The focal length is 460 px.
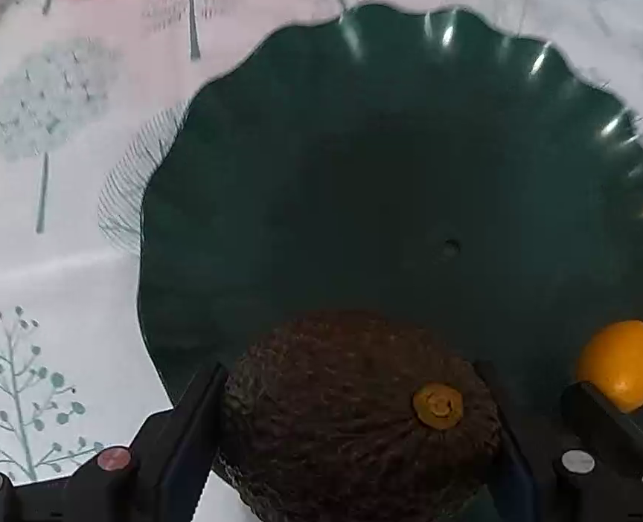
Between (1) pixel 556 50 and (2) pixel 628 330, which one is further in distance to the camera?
(1) pixel 556 50

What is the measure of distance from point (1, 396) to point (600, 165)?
299mm

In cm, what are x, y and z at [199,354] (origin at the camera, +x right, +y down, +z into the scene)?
(-4.2, 3.2, 15.2)

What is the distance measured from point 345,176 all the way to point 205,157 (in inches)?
2.29

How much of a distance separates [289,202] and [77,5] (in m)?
0.202

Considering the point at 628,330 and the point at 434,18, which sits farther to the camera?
the point at 434,18

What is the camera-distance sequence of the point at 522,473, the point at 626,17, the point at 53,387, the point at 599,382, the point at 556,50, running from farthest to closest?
the point at 626,17 > the point at 556,50 > the point at 53,387 > the point at 599,382 > the point at 522,473

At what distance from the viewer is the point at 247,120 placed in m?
0.181

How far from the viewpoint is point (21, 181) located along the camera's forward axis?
0.189 meters

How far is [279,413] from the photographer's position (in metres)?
0.085

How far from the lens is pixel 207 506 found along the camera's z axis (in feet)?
0.505

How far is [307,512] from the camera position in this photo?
79mm

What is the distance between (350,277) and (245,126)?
7.5 cm

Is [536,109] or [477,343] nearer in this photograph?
[477,343]

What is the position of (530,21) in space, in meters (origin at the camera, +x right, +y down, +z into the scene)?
(0.130, -0.150, 0.238)

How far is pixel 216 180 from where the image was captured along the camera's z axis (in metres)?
0.174

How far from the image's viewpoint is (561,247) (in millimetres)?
185

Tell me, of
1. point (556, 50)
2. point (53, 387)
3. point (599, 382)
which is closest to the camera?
point (599, 382)

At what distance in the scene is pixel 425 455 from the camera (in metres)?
0.077

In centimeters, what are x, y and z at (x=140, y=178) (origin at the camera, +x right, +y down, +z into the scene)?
(-8.1, -3.7, 19.2)

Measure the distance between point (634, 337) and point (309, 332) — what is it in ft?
0.379

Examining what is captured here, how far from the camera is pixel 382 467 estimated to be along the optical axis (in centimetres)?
7.6

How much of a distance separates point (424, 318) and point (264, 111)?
10.7 centimetres
